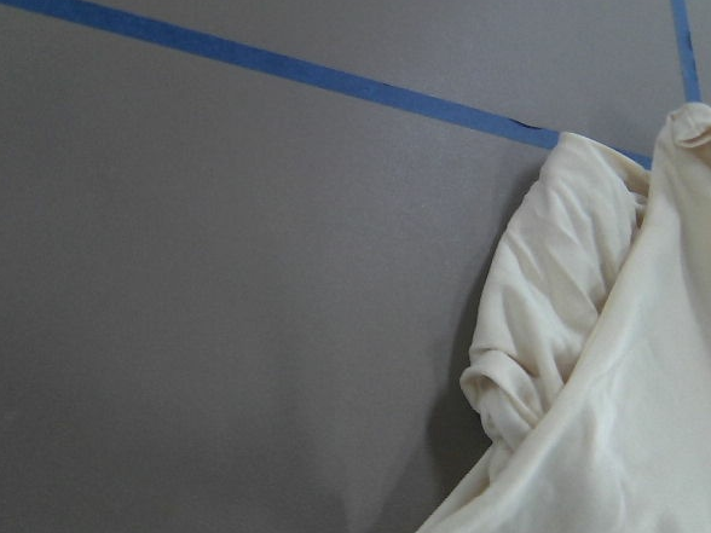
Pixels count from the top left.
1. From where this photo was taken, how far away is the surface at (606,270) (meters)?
about 0.210 m
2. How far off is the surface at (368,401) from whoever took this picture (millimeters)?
about 182 mm
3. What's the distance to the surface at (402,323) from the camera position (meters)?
about 0.194 m
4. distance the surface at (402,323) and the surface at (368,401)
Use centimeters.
about 3.0 cm
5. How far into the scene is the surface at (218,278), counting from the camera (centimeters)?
about 18.0 cm
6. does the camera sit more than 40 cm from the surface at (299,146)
nope
